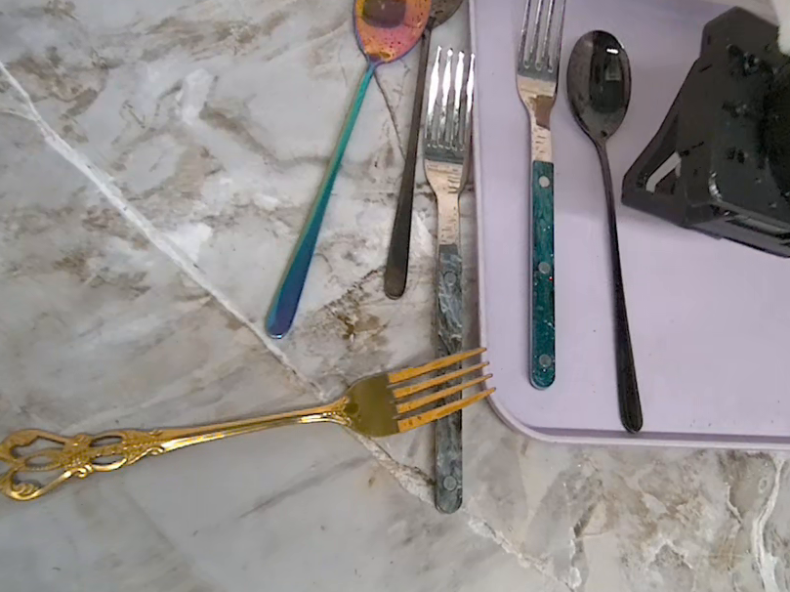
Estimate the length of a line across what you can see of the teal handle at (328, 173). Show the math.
Real size ~ 13.9 cm
Edge pixels: (274, 338), (361, 76)
Size in pixels = sqrt((361 - 274)**2 + (338 - 76)**2) = 276 px
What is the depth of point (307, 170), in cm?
31.8
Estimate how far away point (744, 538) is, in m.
0.324
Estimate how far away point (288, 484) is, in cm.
27.7
